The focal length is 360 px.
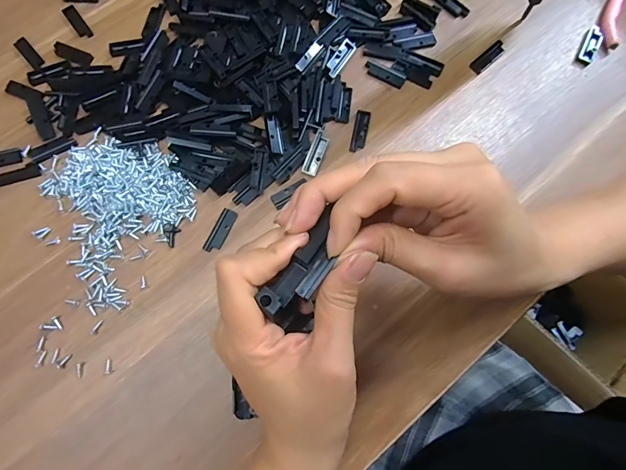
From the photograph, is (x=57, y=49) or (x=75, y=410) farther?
(x=57, y=49)

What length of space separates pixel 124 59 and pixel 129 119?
0.061 m

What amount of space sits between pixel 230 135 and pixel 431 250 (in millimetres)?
186

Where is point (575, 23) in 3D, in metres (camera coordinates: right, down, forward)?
(0.230, -0.187, 0.344)

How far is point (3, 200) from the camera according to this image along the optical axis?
26.4cm

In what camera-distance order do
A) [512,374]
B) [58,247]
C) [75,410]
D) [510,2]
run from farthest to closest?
[512,374]
[510,2]
[58,247]
[75,410]

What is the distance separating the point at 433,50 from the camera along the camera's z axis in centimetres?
32.5

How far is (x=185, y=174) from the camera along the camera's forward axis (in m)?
0.277

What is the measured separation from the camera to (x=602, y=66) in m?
0.334

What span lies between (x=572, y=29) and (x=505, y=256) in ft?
0.970

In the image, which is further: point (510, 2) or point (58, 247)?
point (510, 2)

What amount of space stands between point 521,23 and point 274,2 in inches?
8.69

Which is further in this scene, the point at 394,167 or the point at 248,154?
the point at 248,154

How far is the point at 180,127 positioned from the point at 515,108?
27.5 centimetres

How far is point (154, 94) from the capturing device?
285 millimetres

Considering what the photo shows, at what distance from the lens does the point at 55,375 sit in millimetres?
238

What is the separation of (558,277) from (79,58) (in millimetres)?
382

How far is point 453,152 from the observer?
0.562 feet

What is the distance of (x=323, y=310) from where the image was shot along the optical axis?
16.4 centimetres

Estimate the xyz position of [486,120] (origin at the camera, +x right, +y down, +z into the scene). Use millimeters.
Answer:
(142, -94, 314)

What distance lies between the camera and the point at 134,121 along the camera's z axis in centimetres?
28.1

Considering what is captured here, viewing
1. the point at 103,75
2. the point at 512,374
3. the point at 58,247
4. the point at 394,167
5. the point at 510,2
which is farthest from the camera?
the point at 512,374

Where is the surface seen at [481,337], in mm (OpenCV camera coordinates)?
(121, 74, 275)
